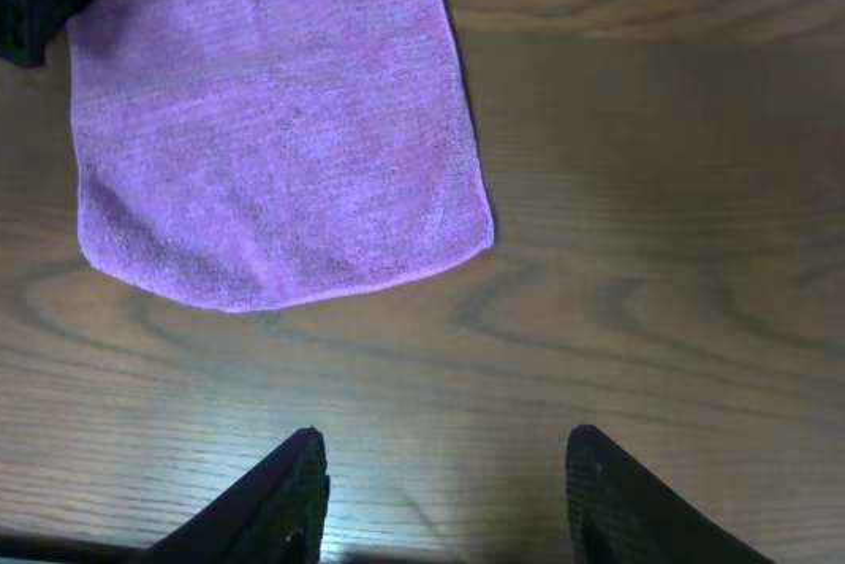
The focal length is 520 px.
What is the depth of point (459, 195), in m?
0.363
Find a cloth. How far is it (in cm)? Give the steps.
Pixel: (280, 182)
Edges: (76, 156), (473, 142)
Size in pixels = sqrt((473 - 76)**2 + (156 - 142)**2) = 397 px
Real size ~ 29.9 cm
Depth = focal length * real size / size in pixels = 520 * 29.9 / 397 = 39.2 cm
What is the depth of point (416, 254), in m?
0.359
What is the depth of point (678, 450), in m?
0.331
